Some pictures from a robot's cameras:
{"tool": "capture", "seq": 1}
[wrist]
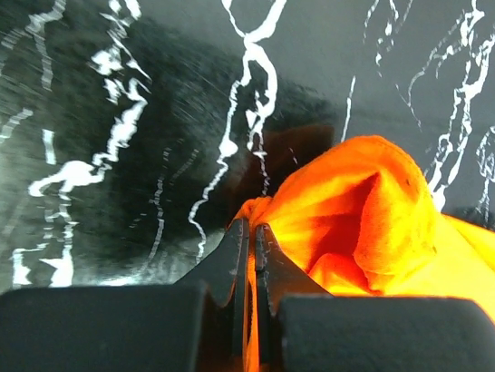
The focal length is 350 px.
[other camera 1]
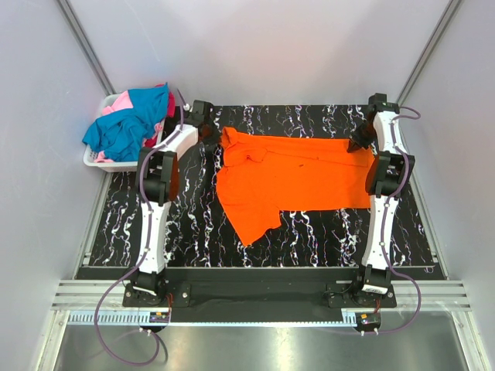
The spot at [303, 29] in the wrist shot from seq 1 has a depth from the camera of 14.3 centimeters.
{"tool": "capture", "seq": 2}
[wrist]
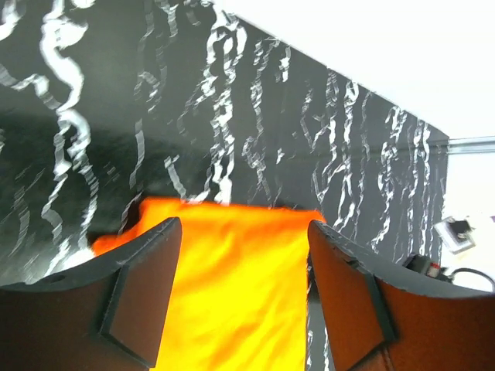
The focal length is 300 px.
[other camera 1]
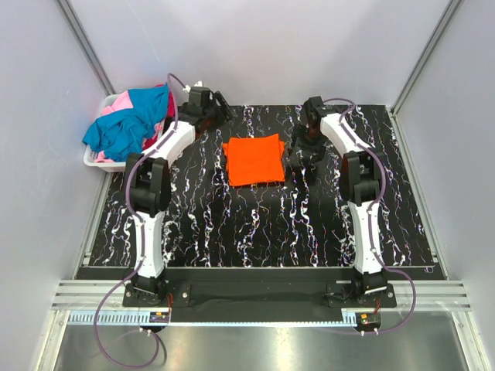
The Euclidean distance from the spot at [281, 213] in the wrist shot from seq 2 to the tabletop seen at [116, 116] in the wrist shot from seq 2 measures 18.1 centimeters.
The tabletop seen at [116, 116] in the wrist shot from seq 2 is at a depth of 23.5 centimeters.
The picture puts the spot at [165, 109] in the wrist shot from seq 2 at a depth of 26.0 centimeters.
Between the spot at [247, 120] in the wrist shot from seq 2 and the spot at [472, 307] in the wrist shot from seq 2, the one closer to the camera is the spot at [472, 307] in the wrist shot from seq 2.
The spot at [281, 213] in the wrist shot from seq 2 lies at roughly 31.7 centimeters from the camera.
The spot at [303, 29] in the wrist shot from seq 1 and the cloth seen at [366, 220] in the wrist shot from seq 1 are 8.1 centimeters apart.
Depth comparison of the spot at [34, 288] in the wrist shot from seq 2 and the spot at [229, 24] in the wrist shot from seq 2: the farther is the spot at [229, 24] in the wrist shot from seq 2.
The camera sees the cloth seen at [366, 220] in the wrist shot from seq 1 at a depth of 13.3 centimeters.
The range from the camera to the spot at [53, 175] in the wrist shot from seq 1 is 12.2 centimeters.
